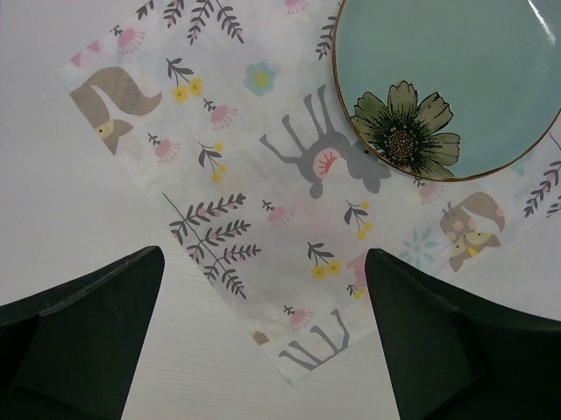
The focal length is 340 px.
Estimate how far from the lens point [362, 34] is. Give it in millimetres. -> 279 millimetres from the camera.
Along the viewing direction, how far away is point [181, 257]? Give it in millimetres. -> Around 312 millimetres.
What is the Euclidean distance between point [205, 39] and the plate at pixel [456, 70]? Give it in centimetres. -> Just about 21.1 centimetres.
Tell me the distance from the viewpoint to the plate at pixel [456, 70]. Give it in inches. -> It's 11.2 inches away.
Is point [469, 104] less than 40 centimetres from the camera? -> Yes.
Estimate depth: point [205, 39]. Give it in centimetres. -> I'd say 28.0 centimetres.
